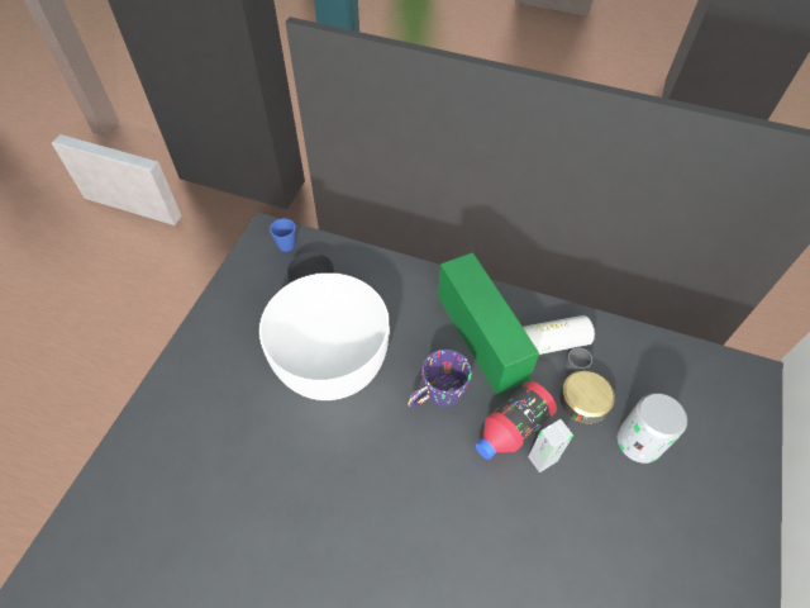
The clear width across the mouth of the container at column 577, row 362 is 0.04 metres.
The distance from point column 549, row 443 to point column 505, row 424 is 0.08 metres.
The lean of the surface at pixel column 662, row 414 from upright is 90°.
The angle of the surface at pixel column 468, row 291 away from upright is 89°.
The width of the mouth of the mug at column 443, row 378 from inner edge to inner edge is 0.07 metres.
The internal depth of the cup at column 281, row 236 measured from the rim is 0.04 metres.
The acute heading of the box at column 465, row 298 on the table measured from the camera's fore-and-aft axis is 25°.
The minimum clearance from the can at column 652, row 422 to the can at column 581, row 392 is 0.03 metres.
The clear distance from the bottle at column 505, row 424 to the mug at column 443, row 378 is 0.06 metres.
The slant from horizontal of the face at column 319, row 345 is 0°.
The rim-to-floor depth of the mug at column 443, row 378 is 0.06 metres.
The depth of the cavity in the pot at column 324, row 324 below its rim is 0.09 metres.
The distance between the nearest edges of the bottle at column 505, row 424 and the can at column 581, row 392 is 0.03 metres.
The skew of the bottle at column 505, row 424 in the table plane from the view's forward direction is 47°.
